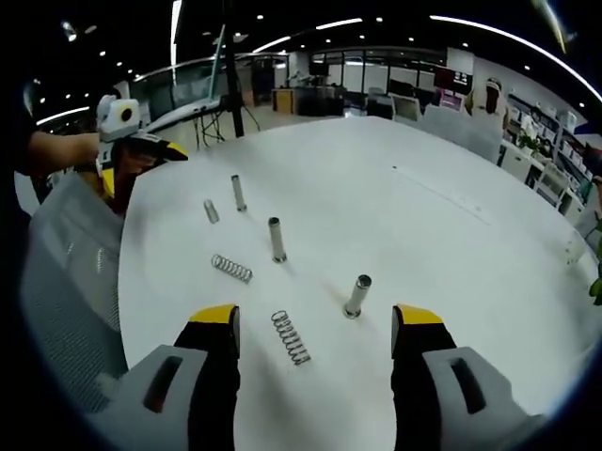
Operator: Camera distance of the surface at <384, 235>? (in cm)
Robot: 25.8cm
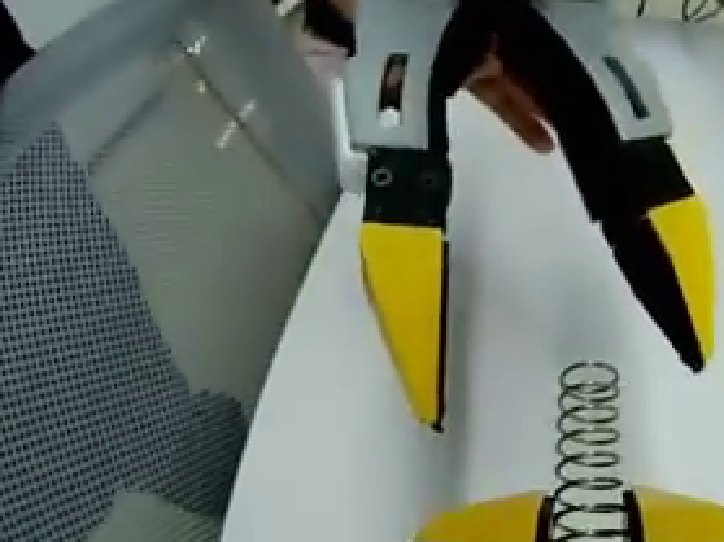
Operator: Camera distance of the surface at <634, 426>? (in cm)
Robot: 20.0cm
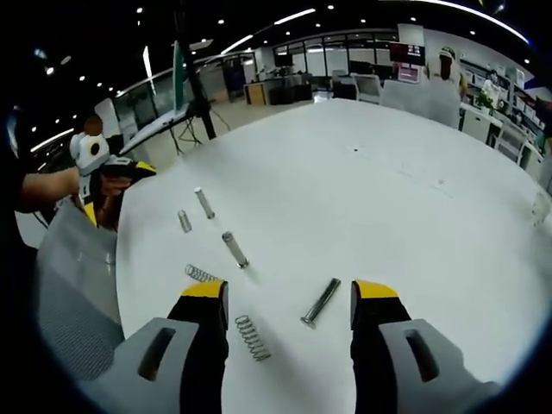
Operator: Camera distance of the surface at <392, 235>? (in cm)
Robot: 21.4cm
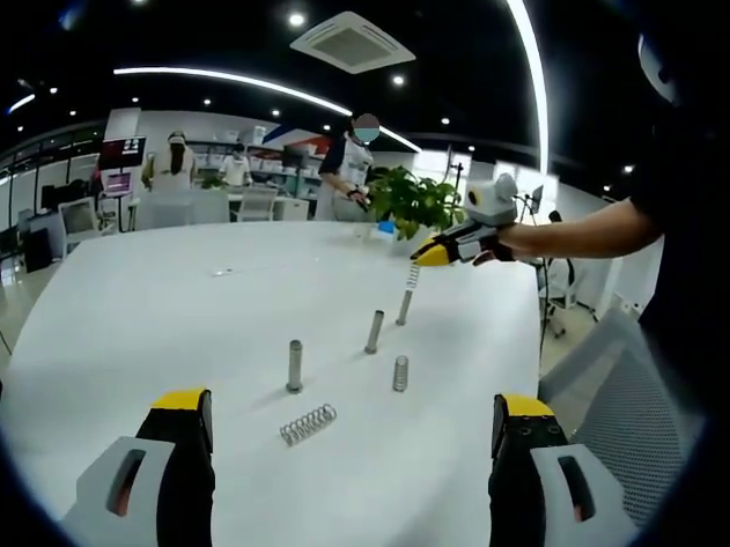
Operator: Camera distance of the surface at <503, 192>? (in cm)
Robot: 29.2cm
